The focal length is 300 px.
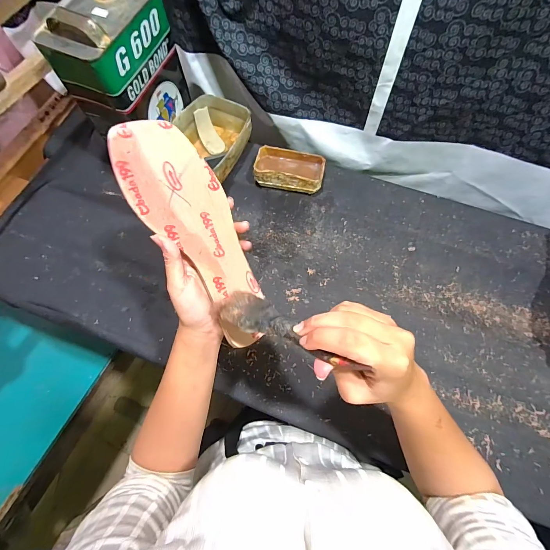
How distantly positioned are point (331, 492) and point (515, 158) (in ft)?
2.557

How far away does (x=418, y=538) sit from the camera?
0.222 m

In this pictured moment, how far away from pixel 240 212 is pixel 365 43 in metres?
0.379

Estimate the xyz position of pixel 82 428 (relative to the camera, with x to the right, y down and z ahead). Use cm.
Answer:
(-65.1, 52.0, 102.8)

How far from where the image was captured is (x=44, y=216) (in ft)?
1.873

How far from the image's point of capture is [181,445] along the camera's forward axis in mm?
348

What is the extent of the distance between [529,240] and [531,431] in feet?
1.047

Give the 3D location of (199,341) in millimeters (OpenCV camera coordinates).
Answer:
(-78, 68, 314)

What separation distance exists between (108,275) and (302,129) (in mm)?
549

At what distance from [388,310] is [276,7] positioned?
589 mm

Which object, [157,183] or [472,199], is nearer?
[157,183]

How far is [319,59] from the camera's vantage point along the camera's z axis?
60.6 centimetres

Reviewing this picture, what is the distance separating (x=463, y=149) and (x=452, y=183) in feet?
0.338

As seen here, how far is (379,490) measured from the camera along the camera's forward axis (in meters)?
0.257

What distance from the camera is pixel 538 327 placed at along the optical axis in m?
0.517

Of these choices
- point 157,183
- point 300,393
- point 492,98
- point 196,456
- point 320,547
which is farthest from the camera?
point 492,98

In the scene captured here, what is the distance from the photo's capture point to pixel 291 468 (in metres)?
0.279

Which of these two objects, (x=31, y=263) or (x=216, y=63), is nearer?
(x=31, y=263)

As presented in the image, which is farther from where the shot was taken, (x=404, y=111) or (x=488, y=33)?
(x=404, y=111)

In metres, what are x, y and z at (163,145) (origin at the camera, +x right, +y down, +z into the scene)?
(-0.101, -0.117, 0.275)

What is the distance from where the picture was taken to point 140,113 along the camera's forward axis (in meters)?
0.481

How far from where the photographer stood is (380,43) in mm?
542

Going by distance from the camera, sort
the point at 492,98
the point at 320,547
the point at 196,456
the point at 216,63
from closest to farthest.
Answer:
the point at 320,547
the point at 196,456
the point at 492,98
the point at 216,63
